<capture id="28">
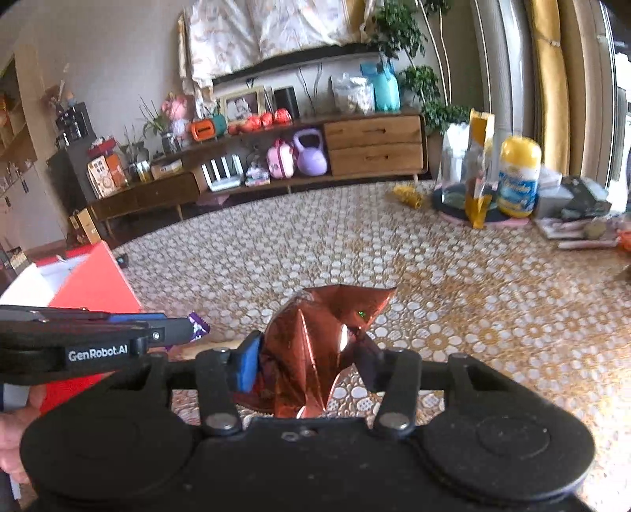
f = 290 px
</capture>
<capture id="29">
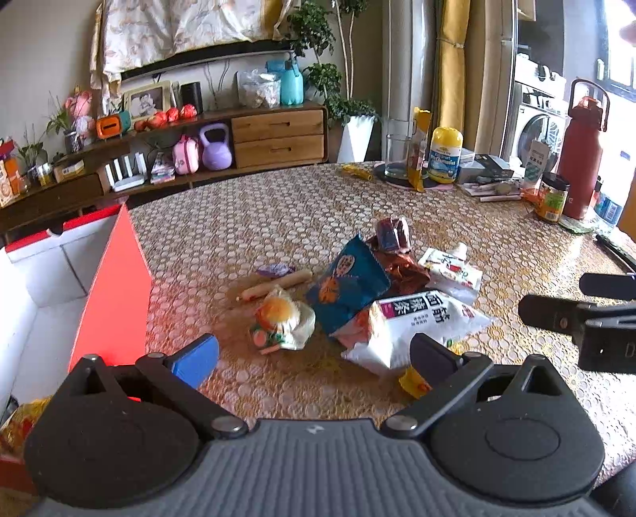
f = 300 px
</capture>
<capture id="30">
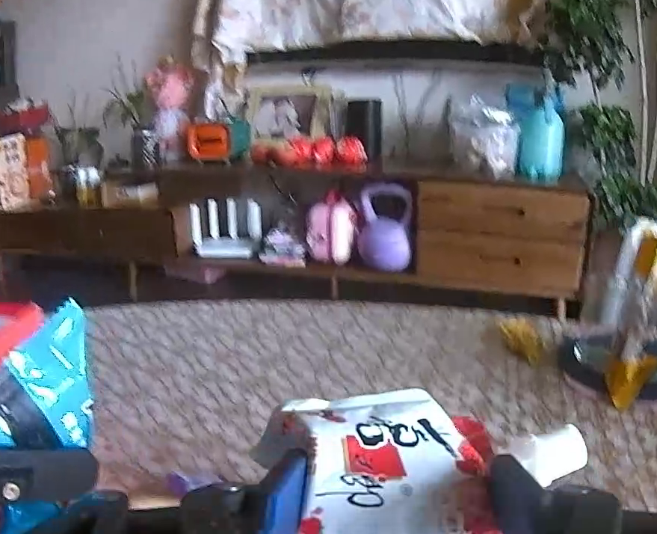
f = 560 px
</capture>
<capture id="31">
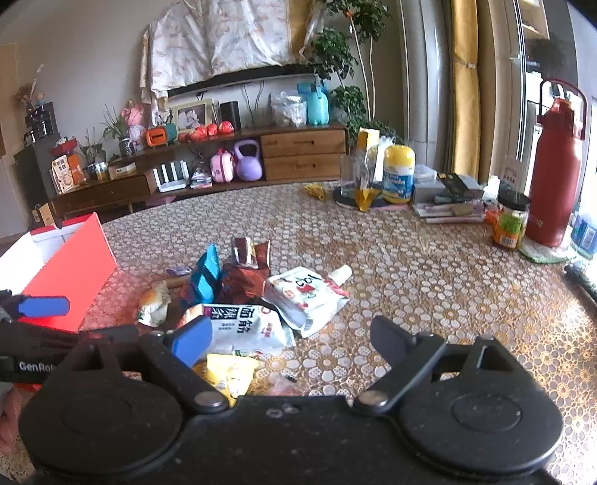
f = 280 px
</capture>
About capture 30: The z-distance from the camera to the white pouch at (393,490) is 12.5 centimeters.
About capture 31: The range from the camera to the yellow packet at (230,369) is 20.5 centimeters.
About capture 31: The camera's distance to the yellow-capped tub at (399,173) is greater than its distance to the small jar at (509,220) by 13.7 centimeters.
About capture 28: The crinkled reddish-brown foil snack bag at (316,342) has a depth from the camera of 12.1 centimeters.
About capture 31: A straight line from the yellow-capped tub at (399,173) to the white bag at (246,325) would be 38.8 centimeters long.
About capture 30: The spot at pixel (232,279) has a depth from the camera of 210.9 centimeters.
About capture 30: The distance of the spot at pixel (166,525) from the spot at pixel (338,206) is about 166.1 centimeters.
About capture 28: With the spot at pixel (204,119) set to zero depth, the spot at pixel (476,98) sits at -31.6 centimeters.
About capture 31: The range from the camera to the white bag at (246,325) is 24.3 centimeters.
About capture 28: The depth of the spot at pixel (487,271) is 27.5 centimeters.
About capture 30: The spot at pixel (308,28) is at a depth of 180.0 centimeters.
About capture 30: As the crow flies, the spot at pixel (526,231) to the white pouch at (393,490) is 149.0 centimeters.
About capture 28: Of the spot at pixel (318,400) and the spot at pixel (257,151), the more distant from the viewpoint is the spot at pixel (257,151).
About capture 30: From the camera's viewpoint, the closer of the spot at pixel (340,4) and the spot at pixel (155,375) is the spot at pixel (155,375).
